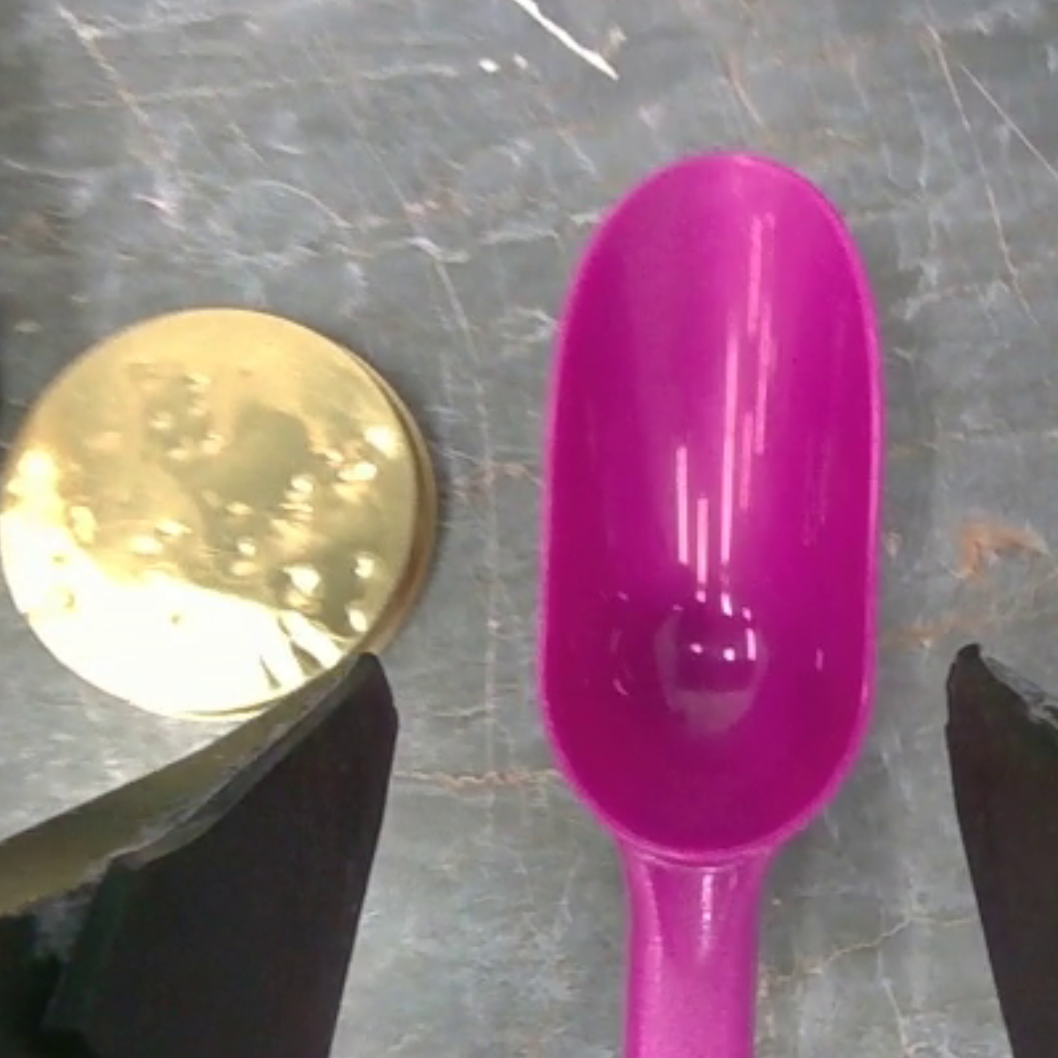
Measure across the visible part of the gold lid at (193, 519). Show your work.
Physical span ~ 8.4 cm
Edge pixels: (19, 606), (408, 412)
Span in the image = sqrt((408 - 19)**2 + (606 - 412)**2) = 435 px
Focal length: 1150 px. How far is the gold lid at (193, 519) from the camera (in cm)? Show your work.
Depth = focal length * physical span / span in the image = 1150 * 8.4 / 435 = 22.2 cm
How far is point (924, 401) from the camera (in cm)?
24.9
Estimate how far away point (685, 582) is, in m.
0.216
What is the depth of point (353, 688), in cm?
13.3
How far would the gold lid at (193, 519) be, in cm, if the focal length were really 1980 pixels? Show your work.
Depth = focal length * physical span / span in the image = 1980 * 8.4 / 435 = 38.2 cm
